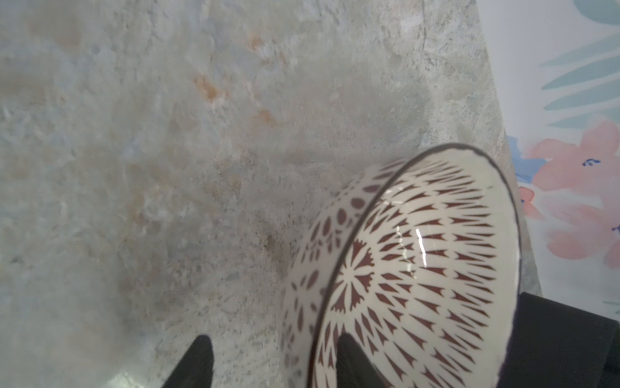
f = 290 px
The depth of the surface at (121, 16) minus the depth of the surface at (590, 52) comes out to -12.9 centimeters.
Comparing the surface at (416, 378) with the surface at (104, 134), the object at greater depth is the surface at (416, 378).
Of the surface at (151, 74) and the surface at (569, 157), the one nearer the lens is the surface at (151, 74).
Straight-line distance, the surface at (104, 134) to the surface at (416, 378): 15.8 centimeters.
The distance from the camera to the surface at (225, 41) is 10.5 centimeters.
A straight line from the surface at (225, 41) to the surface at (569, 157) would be 29.0 centimeters long.
